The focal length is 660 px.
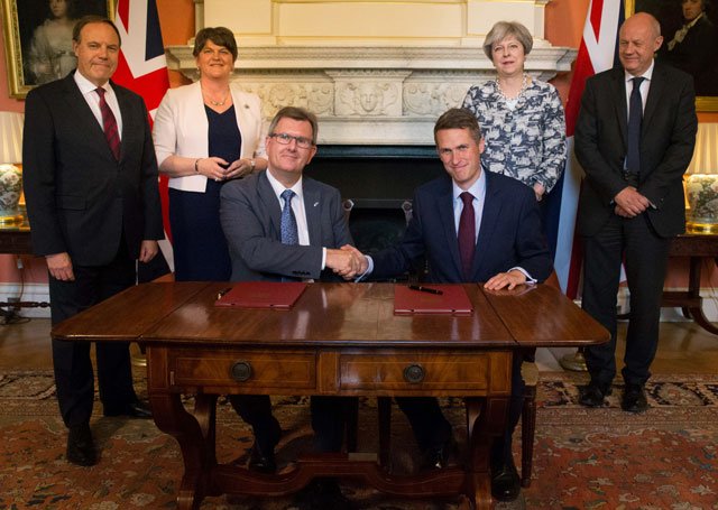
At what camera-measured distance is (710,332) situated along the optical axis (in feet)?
14.0

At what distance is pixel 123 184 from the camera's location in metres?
2.60

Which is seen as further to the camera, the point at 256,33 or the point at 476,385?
the point at 256,33

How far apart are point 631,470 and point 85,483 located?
1980 millimetres

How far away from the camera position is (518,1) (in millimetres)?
4129

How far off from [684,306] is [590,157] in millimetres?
1681

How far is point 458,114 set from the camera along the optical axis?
233 cm

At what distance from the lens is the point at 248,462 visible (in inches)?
98.7

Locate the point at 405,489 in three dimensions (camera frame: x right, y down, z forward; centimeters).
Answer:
(14, 72, 204)

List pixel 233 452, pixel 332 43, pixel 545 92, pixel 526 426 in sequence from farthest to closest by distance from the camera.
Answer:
pixel 332 43 > pixel 545 92 > pixel 233 452 > pixel 526 426

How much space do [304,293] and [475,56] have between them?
2556 millimetres

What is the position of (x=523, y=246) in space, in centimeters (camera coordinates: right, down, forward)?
(59, -3, 238)

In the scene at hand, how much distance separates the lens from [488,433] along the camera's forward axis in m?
1.85

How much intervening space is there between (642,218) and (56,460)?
2.67 metres

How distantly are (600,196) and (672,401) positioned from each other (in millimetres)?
1036

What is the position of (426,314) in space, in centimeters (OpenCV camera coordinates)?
(19, 16, 182)

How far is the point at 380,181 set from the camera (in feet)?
14.6

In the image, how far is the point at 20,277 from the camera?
4.71 metres

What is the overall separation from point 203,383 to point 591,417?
1956 mm

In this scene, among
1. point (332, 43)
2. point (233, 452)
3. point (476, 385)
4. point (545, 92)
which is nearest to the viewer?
point (476, 385)

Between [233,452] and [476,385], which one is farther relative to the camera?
[233,452]

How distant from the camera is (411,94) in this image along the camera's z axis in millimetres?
4180

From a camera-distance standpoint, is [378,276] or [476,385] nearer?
[476,385]
